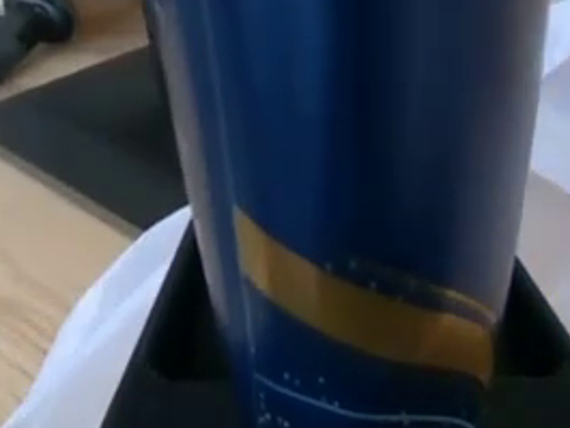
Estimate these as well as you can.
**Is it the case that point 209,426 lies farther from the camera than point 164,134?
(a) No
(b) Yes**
a

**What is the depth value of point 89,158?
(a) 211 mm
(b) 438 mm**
b

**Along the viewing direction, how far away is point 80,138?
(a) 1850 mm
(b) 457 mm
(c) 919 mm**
b

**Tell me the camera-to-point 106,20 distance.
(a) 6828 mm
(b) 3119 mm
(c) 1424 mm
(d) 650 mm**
d

